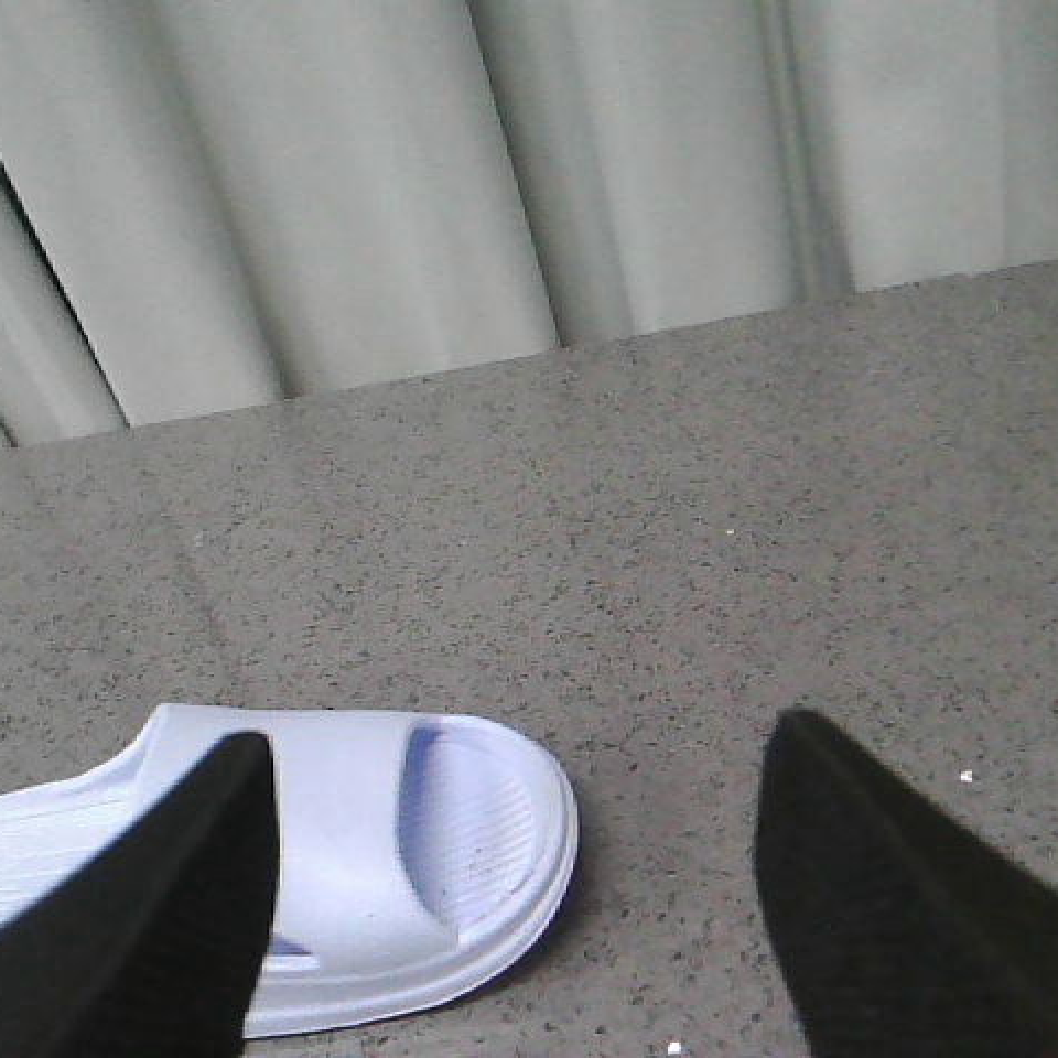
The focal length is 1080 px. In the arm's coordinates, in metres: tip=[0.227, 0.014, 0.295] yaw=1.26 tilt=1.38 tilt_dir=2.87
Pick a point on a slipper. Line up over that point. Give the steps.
Slipper: at (404, 849)
Where the gripper would land: below the picture
Gap right in the picture ~ -0.064 m
Gap up in the picture ~ 0.123 m
Picture right, in the arm's axes = (cos(yaw), sin(yaw)) = (cos(1.26), sin(1.26)) = (0.306, 0.952)
Picture up, in the arm's axes = (-sin(yaw), cos(yaw)) = (-0.952, 0.306)
Move = gap right * picture right + gap up * picture up = -0.064 * (0.306, 0.952) + 0.123 * (-0.952, 0.306) = (-0.137, -0.023) m
Target = tip + move = (0.227, 0.014) + (-0.137, -0.023) = (0.090, -0.009) m
Distance to move = sqrt((-0.137)**2 + (-0.023)**2) = 0.139 m
Lined up before the move (within 0.02 m)? 0.139 >= 0.02, so no
